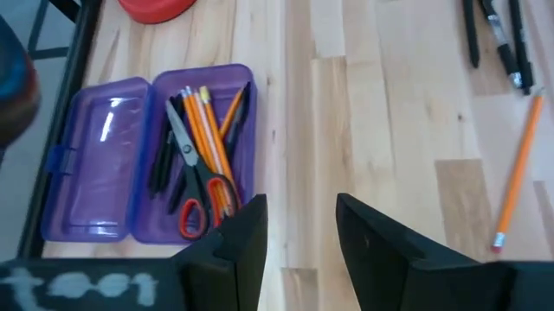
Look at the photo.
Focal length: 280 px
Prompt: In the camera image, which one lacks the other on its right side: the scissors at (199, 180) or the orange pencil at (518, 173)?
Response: the orange pencil

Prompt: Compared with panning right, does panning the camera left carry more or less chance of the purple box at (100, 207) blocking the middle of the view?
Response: more

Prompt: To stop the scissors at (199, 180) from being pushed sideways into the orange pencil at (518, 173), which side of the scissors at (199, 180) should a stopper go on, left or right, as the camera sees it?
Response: right

